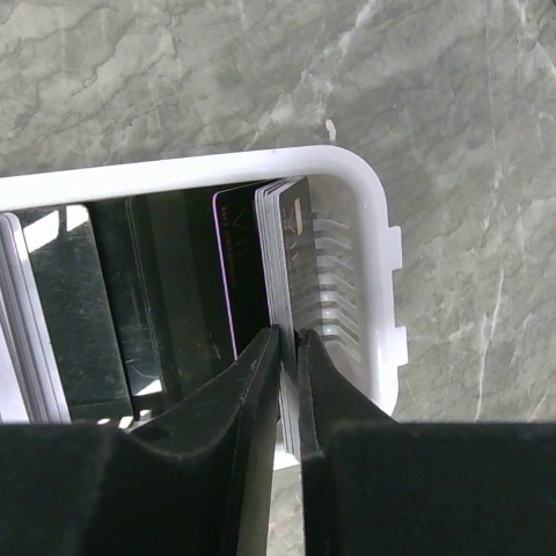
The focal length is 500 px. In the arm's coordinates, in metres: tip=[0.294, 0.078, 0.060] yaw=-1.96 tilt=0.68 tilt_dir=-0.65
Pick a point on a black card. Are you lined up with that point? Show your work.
Black card: at (241, 266)
Going straight down, the gripper lands at: (273, 309)
Error right in the image ≈ -0.011 m
Error up in the image ≈ 0.015 m
Image right, in the arm's axes = (cos(yaw), sin(yaw)) = (cos(-1.96), sin(-1.96)) = (-0.379, -0.925)
Image up, in the arm's axes = (-sin(yaw), cos(yaw)) = (0.925, -0.379)
Move = error right × image right + error up × image up = -0.011 × (-0.379, -0.925) + 0.015 × (0.925, -0.379) = (0.018, 0.004) m
Goal = tip + move = (0.294, 0.078) + (0.018, 0.004) = (0.312, 0.082) m
Length of the move = √(0.018² + 0.004²) = 0.018 m
Lined up (within 0.02 m)? 0.018 < 0.02, so yes
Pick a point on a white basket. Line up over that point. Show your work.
White basket: at (363, 185)
Going straight down, the gripper lands at: (273, 309)
Error right in the image ≈ 0.029 m
Error up in the image ≈ 0.043 m
Image right, in the arm's axes = (cos(yaw), sin(yaw)) = (cos(-1.96), sin(-1.96)) = (-0.379, -0.925)
Image up, in the arm's axes = (-sin(yaw), cos(yaw)) = (0.925, -0.379)
Move = error right × image right + error up × image up = 0.029 × (-0.379, -0.925) + 0.043 × (0.925, -0.379) = (0.029, -0.043) m
Goal = tip + move = (0.294, 0.078) + (0.029, -0.043) = (0.323, 0.035) m
Length of the move = √(0.029² + (-0.043)²) = 0.052 m
Lined up before the move (within 0.02 m)? 0.052 ≥ 0.02, so no
